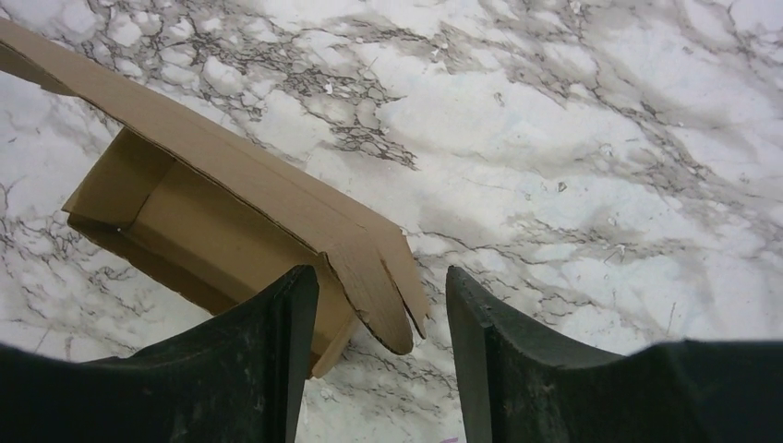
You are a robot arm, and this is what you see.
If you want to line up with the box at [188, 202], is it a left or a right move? Left!
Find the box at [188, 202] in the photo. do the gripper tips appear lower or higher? In the photo, the gripper tips appear lower than the box at [188, 202].
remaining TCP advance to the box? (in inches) Roughly 4.4 inches ahead of the tips.
